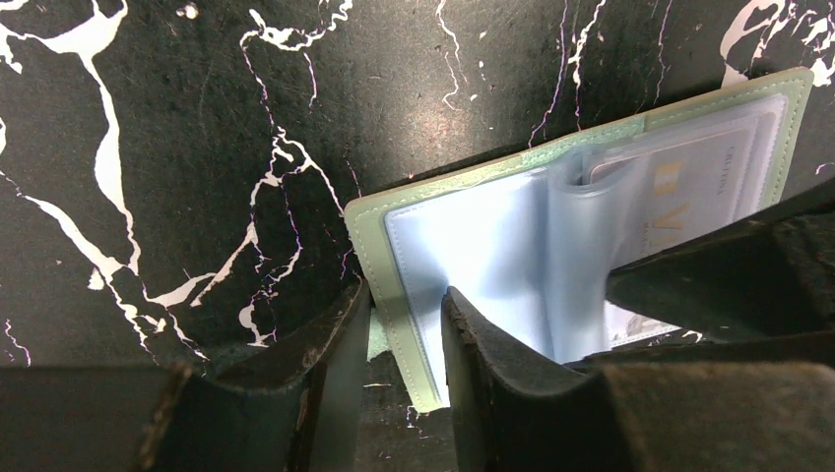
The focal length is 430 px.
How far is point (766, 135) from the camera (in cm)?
14.8
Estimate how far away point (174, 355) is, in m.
0.146
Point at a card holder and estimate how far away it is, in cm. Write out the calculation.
Location: (514, 230)
Edge pixels: (378, 310), (785, 175)
Size in pixels = √((785 - 378)² + (310 - 175)²) = 429 px
Actual size ≈ 16.0 cm
Distance = focal length · actual size / size in pixels = 430 · 16.0 / 429 = 16.0 cm
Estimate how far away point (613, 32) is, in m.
0.124
